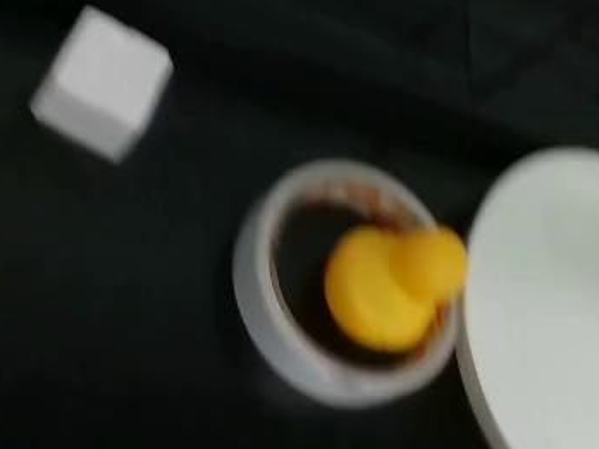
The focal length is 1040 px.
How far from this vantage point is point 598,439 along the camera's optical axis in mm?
454

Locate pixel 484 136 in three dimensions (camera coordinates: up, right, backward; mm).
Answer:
(42, 88, -488)

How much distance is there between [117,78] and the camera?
37.7cm

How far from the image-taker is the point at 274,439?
0.37m

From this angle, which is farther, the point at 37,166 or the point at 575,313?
the point at 575,313

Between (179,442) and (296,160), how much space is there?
135mm

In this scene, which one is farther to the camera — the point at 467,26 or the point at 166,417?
the point at 467,26

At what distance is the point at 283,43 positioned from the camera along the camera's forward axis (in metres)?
0.44

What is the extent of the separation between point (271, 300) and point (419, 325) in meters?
0.06

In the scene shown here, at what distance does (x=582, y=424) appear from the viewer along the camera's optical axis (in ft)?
1.48

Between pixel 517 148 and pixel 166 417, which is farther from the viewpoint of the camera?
pixel 517 148

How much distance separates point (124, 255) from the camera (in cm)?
37.5

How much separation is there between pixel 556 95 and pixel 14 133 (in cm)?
28.4

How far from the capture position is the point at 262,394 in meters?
0.38

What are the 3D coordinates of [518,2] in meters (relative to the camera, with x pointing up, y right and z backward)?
(0.119, 0.117, -0.553)

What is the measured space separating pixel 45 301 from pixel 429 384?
157mm

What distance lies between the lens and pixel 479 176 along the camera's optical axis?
488 mm

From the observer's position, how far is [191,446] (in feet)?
1.17

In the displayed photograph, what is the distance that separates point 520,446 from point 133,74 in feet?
0.71

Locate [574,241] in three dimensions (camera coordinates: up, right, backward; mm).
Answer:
(-8, 132, -495)

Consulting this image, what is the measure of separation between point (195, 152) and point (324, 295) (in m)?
0.08
